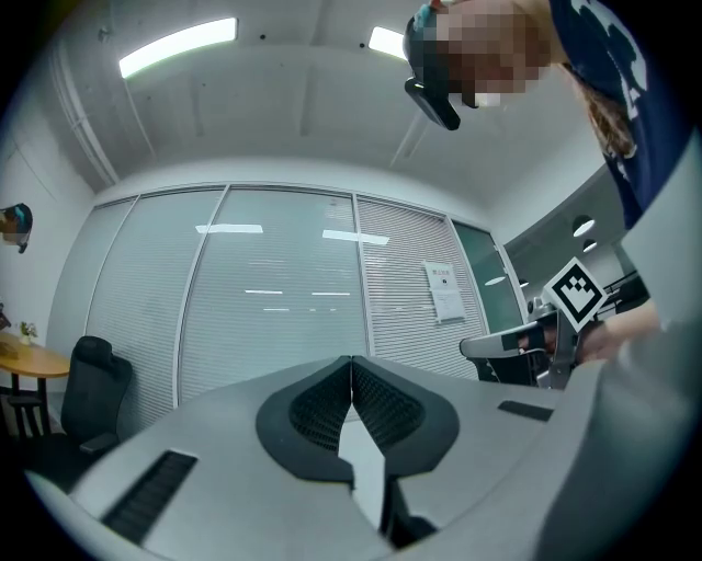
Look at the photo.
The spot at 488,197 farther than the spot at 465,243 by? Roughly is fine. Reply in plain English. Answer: The spot at 488,197 sits 43 centimetres further back.
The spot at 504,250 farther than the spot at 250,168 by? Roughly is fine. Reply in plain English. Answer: The spot at 504,250 sits 56 centimetres further back.
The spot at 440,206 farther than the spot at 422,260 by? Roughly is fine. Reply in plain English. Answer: The spot at 440,206 sits 44 centimetres further back.
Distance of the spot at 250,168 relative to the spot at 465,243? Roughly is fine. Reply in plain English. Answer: It's about 235 centimetres.
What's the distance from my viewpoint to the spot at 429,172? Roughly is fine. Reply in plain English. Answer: I'd estimate 203 centimetres.
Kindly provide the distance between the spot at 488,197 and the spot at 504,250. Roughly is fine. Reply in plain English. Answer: It's about 93 centimetres.
